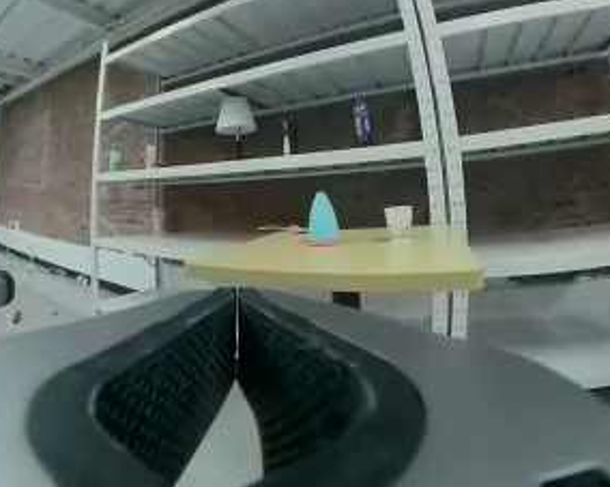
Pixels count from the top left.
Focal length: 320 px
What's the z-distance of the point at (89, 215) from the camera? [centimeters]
around 281.5 centimeters
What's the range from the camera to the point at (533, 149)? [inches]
around 56.6 inches
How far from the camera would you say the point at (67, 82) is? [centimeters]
around 285.6 centimeters
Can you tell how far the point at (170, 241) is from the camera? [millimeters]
around 1877 millimeters
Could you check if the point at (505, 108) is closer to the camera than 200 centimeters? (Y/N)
Y
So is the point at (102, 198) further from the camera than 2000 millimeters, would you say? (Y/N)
Y
